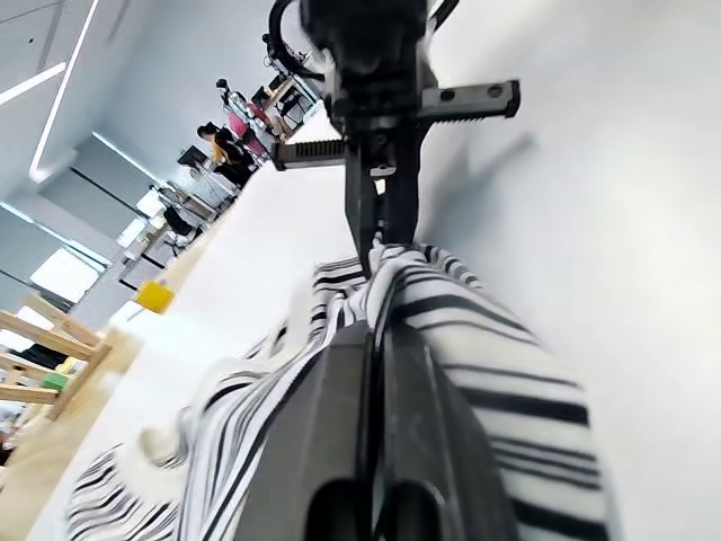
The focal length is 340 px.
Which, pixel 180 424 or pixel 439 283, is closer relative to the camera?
pixel 439 283

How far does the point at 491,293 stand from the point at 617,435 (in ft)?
0.183

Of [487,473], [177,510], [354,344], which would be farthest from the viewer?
[177,510]

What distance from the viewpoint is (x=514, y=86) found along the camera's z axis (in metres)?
0.155

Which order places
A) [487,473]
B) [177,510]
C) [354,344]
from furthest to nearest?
[177,510] > [354,344] > [487,473]

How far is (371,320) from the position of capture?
89 mm

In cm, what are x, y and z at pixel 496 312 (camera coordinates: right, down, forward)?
(3.9, 0.6, 10.5)

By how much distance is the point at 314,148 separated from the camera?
0.620ft

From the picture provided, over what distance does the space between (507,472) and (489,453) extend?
0.020 metres

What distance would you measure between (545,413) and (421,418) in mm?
35

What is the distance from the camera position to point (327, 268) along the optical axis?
0.185 metres

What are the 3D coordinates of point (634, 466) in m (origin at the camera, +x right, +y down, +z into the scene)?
(0.055, 0.035, 0.070)

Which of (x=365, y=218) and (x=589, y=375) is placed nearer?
(x=589, y=375)

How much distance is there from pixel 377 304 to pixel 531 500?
5.7 centimetres

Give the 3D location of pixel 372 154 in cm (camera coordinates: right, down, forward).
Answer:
(0.2, -6.7, 16.5)

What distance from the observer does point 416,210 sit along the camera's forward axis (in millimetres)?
161

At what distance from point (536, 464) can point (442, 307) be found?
0.043 meters

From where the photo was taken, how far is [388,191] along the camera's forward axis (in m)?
0.165

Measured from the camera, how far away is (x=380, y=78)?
0.155 metres

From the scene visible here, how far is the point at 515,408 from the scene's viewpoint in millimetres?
79

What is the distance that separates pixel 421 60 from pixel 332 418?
0.162 metres

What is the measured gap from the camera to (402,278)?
0.102 m

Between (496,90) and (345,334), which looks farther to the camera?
(496,90)
